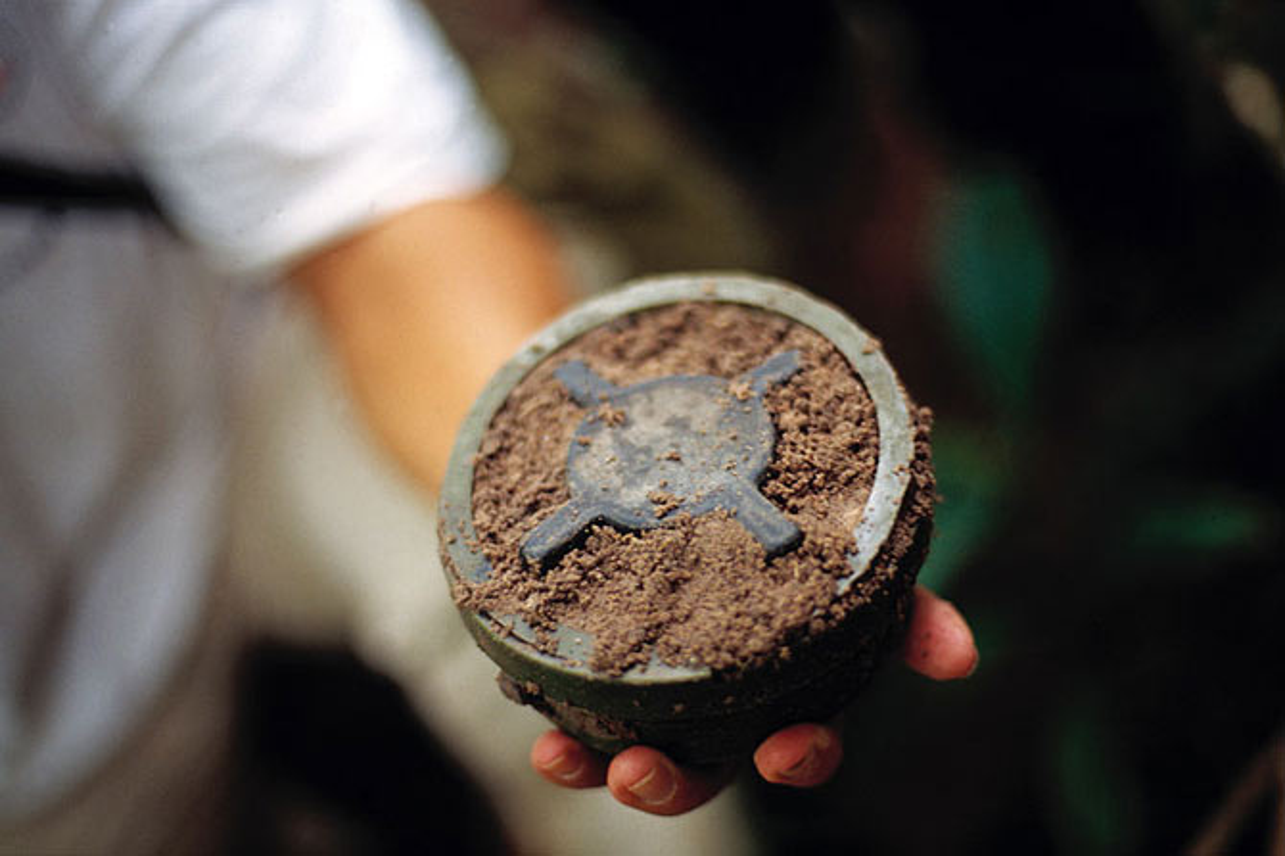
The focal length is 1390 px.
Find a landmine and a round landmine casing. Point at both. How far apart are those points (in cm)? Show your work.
Landmine: at (691, 517), depth ≈ 33.1 cm
Round landmine casing: at (605, 498), depth ≈ 33.7 cm
Gap across the image ≈ 2.1 cm
Depth gap = 33.7 - 33.1 = 0.6 cm
Total distance = sqrt(gap across the image^2 + depth gap^2) = sqrt(2.1^2 + 0.6^2) = 2.2 cm
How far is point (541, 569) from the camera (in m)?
0.331
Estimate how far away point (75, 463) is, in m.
0.494
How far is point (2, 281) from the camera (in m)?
0.449
